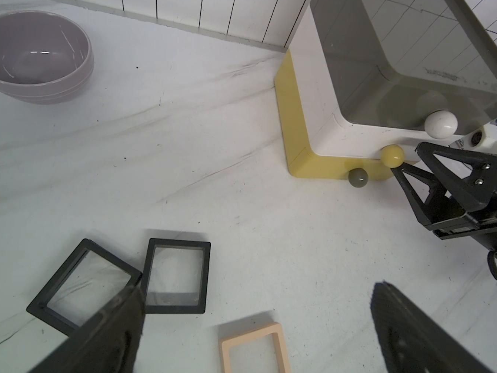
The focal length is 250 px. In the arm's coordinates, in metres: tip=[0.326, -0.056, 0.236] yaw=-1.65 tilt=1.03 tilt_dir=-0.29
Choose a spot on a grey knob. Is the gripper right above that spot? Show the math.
Grey knob: at (358, 177)
Going straight down, the gripper lands at: (188, 302)
Gap right in the image ~ 0.226 m
Gap up in the image ~ 0.151 m
Image right, in the arm's axes = (cos(yaw), sin(yaw)) = (cos(-1.65), sin(-1.65)) = (-0.079, -0.997)
Image up, in the arm's axes = (-sin(yaw), cos(yaw)) = (0.997, -0.079)
Move = gap right * image right + gap up * image up = 0.226 * (-0.079, -0.997) + 0.151 * (0.997, -0.079) = (0.133, -0.237) m
Goal = tip + move = (0.326, -0.056) + (0.133, -0.237) = (0.459, -0.293) m
Length of the move = sqrt(0.133**2 + (-0.237)**2) = 0.272 m
Lined up (within 0.02 m)? 0.272 >= 0.02, so no
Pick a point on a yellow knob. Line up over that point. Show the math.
Yellow knob: at (392, 153)
Going straight down, the gripper lands at: (188, 302)
Gap right in the image ~ 0.220 m
Gap up in the image ~ 0.151 m
Image right, in the arm's axes = (cos(yaw), sin(yaw)) = (cos(-1.65), sin(-1.65)) = (-0.079, -0.997)
Image up, in the arm's axes = (-sin(yaw), cos(yaw)) = (0.997, -0.079)
Move = gap right * image right + gap up * image up = 0.220 * (-0.079, -0.997) + 0.151 * (0.997, -0.079) = (0.133, -0.231) m
Goal = tip + move = (0.326, -0.056) + (0.133, -0.231) = (0.459, -0.287) m
Length of the move = sqrt(0.133**2 + (-0.231)**2) = 0.267 m
Already lined up (within 0.02 m)? 0.267 >= 0.02, so no
